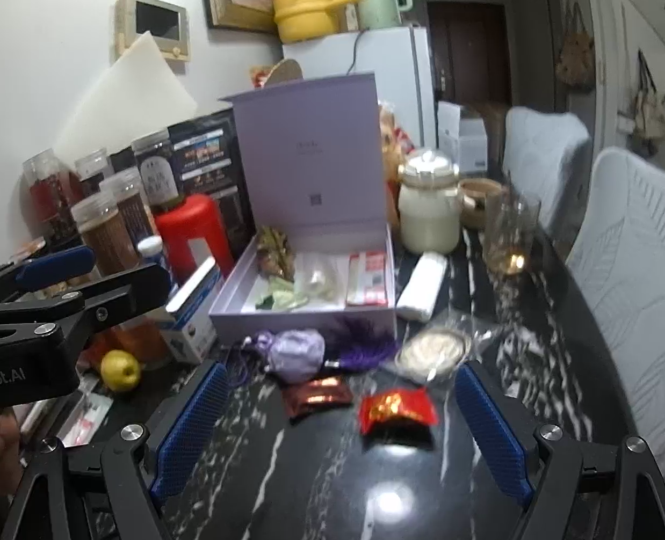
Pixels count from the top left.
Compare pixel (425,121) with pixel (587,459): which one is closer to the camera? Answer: Pixel (587,459)
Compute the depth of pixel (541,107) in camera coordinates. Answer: 99.6 inches
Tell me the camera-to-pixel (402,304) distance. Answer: 15.8 inches
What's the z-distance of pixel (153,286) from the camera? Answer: 4.8 inches
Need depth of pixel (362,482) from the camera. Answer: 9.4 inches
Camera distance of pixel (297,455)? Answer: 10.6 inches
